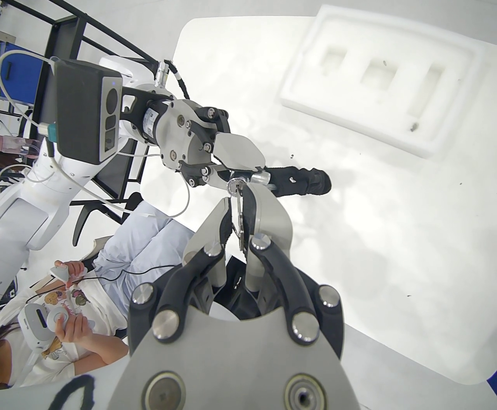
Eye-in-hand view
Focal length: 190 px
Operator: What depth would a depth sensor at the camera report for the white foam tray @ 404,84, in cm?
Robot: 30.0 centimeters
